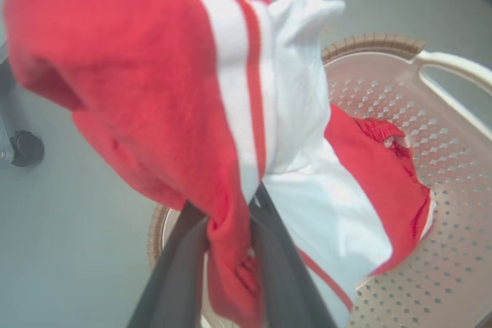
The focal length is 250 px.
1. Is the caster located at (x=27, y=145) small enough across to fit a 9.2cm opening? Yes or no?
yes
2. Please compare the caster located at (x=27, y=145) and the basket located at (x=475, y=274) and say which is nearer to the camera.
The basket is closest.
